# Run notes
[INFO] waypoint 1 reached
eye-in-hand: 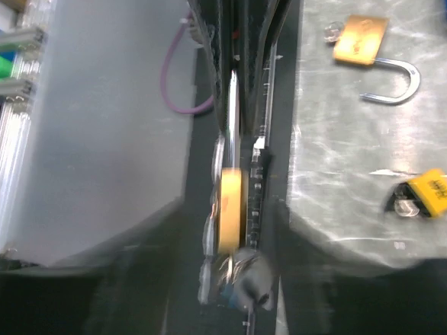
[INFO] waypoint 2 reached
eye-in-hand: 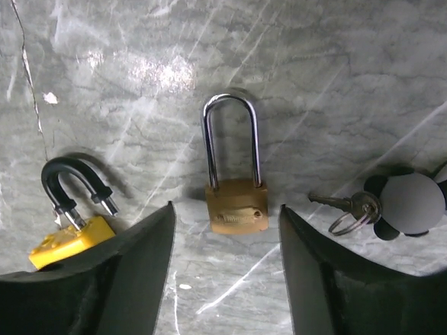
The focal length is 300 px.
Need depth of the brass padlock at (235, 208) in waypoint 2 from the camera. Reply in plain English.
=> Close to 5.8 inches.
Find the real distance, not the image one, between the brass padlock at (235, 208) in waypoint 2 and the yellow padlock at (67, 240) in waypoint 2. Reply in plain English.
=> It comes to 3.8 inches.
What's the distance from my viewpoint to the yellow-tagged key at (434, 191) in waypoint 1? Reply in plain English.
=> Looks like 12.2 inches.
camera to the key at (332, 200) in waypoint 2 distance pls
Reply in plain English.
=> Somewhere near 5.6 inches.
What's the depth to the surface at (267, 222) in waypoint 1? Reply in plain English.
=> The depth is 15.9 inches.
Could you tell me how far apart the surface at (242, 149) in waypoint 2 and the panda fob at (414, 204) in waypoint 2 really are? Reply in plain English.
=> ~3.1 inches
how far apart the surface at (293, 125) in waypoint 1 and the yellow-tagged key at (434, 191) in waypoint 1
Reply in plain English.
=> They're about 7.3 inches apart.
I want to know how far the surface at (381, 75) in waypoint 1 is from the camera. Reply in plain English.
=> Approximately 15.0 inches.
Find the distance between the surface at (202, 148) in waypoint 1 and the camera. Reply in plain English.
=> Approximately 17.9 inches.
